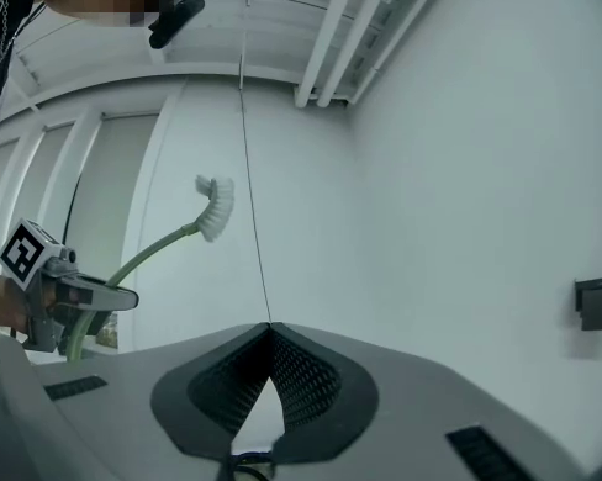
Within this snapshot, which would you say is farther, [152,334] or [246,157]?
[246,157]

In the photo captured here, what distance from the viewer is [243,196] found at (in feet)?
3.50

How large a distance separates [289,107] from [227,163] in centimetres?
78.3

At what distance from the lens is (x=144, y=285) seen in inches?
30.67

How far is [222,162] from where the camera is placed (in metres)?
1.07

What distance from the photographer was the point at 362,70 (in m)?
1.29

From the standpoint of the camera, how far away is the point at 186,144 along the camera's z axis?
1008mm

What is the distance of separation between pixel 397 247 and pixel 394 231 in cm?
10.7

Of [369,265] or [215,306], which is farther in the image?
[369,265]

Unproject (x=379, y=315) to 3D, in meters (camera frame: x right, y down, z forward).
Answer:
(0.531, 0.500, 1.195)

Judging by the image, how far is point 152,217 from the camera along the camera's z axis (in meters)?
0.86

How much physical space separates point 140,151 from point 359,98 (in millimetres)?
1887

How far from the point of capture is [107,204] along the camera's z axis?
0.86 m

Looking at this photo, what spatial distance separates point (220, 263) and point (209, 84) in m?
1.51

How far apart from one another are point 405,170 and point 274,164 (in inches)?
33.23

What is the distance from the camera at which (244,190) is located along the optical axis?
1076 millimetres

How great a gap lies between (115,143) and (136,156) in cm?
28.5

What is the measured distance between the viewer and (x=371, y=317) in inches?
46.46

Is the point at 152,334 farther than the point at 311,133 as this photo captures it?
No

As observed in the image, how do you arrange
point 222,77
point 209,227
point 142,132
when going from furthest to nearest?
point 222,77 > point 142,132 > point 209,227

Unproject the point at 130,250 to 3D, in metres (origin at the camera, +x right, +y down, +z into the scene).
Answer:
(-0.922, 0.071, 0.775)

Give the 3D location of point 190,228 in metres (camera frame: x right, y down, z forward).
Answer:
(-0.171, -0.017, 0.260)

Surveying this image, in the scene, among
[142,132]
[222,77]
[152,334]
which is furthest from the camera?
[222,77]
